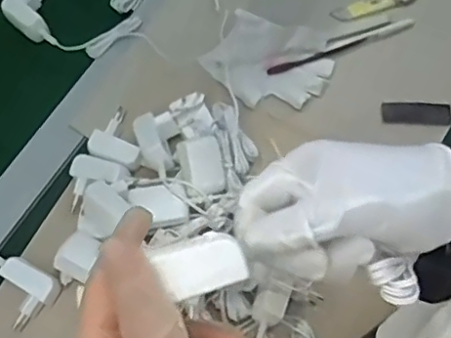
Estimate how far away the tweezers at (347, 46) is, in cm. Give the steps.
Opposite edges: (266, 72), (411, 20)
Physical size parallel to the image plane ≈ 17.9 cm
Size in pixels = √((411 - 266)² + (72 - 20)²) = 154 px
Focal length ≈ 580 px
Distance from the camera = focal length · physical size / size in pixels = 580 · 17.9 / 154 = 67.4 cm
